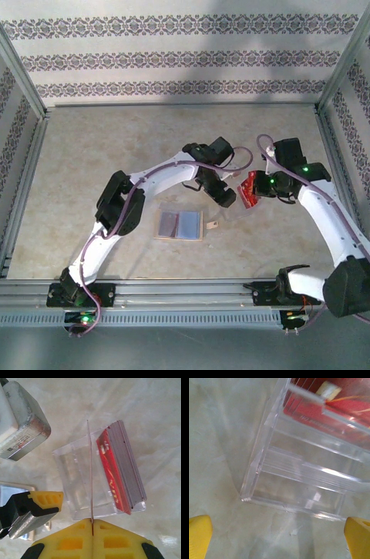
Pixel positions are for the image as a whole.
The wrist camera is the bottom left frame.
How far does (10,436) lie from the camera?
0.094 meters

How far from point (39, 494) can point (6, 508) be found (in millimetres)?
30

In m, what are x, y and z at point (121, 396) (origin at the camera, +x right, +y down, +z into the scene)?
(0.047, -0.107, 0.226)

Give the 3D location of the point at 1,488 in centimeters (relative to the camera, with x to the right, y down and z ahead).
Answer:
(-17.5, 3.9, 29.6)

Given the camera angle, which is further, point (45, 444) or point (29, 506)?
point (45, 444)

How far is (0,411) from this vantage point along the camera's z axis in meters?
0.090

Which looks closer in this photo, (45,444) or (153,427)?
(153,427)

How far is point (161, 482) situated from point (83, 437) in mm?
135

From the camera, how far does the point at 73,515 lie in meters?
0.260

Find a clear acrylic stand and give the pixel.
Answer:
(79, 480)

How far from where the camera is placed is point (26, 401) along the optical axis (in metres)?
0.093

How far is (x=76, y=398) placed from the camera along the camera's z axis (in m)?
0.248

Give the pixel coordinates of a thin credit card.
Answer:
(91, 475)

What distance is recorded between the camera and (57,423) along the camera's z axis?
26.0 cm

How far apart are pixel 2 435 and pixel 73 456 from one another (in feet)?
0.543

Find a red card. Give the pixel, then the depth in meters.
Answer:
[112, 472], 0.171 meters

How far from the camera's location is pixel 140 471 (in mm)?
223

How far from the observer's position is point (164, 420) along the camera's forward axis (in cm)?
21.1

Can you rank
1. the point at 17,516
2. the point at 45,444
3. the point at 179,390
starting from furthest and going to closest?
1. the point at 45,444
2. the point at 179,390
3. the point at 17,516

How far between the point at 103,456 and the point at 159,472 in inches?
3.58
